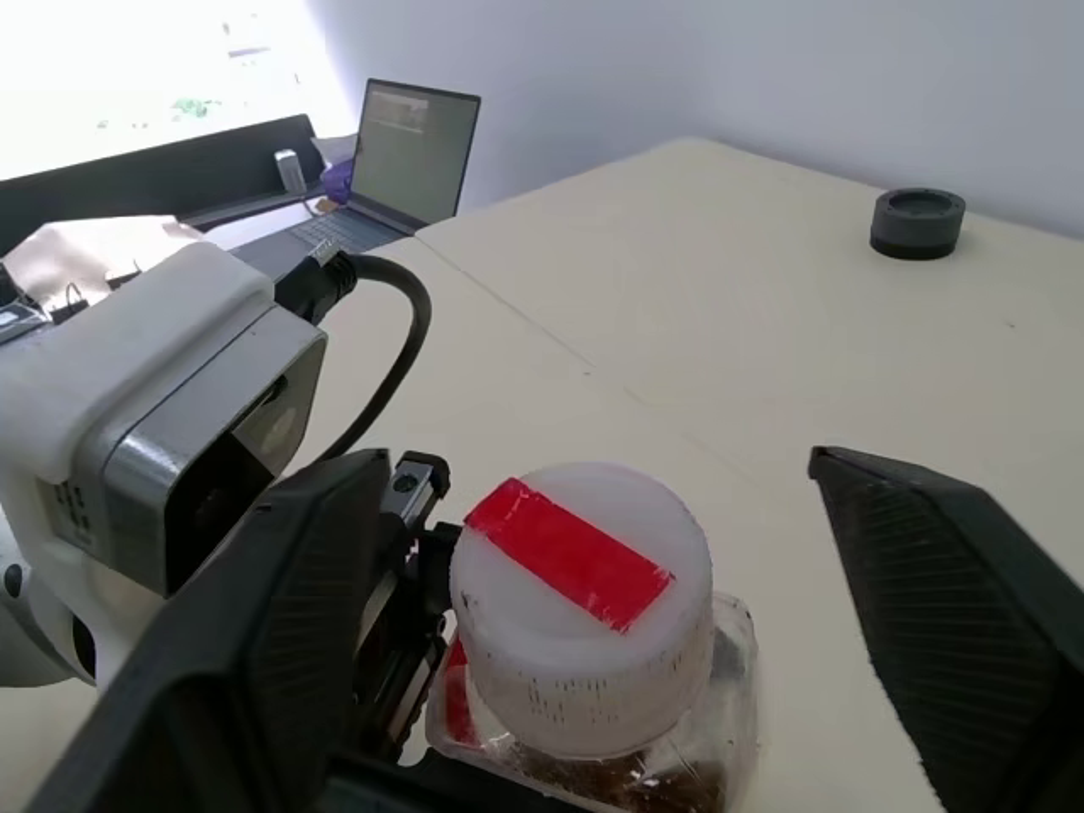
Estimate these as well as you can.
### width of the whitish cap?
38 mm

